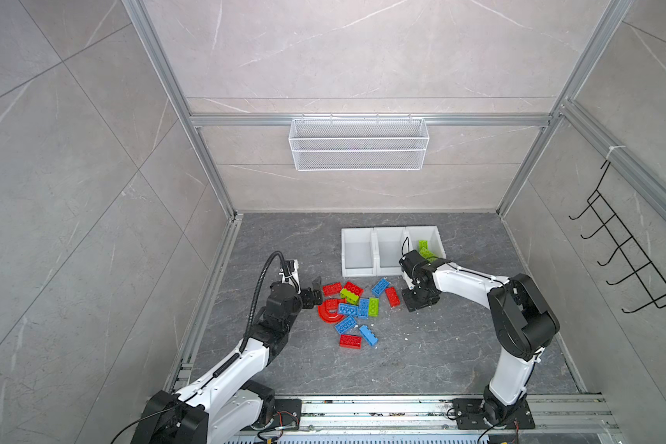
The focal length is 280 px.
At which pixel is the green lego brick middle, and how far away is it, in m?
(374, 303), 0.959 m
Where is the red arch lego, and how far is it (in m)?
(328, 311), 0.929 m
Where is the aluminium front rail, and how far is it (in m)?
(555, 415), 0.766 m
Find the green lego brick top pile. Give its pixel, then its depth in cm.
(351, 297), 94.6 cm
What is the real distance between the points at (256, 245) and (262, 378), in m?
0.498
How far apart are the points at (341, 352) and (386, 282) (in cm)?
27.5
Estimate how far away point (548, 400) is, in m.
0.787
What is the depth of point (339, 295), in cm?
97.1
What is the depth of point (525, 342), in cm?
48.8
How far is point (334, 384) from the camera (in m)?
0.803
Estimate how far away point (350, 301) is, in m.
0.954
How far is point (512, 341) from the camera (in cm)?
50.8
